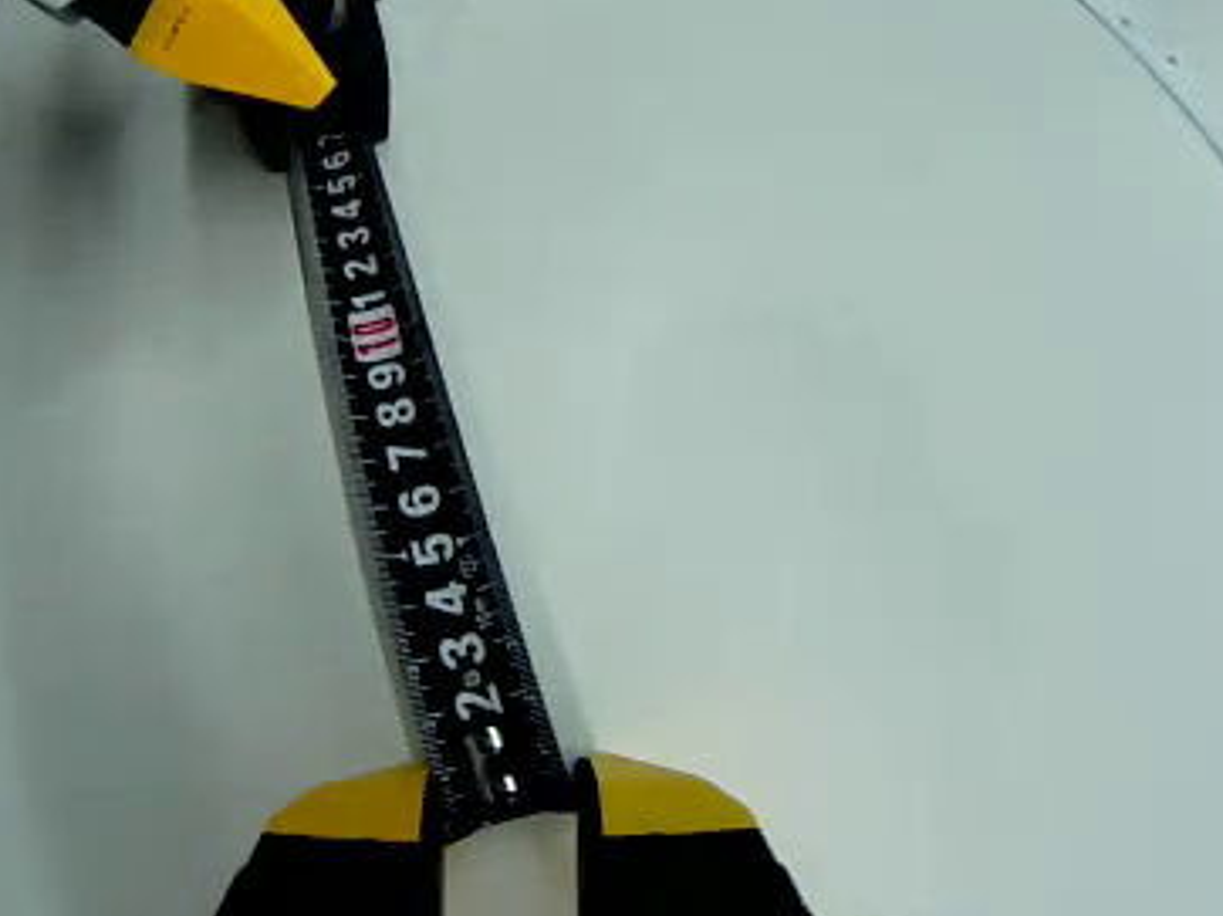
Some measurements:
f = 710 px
What does the tape measure at pixel (447, 620) measure across? About 0.025m across.
Range to the tape measure at pixel (447, 620)? 0.123m or so.
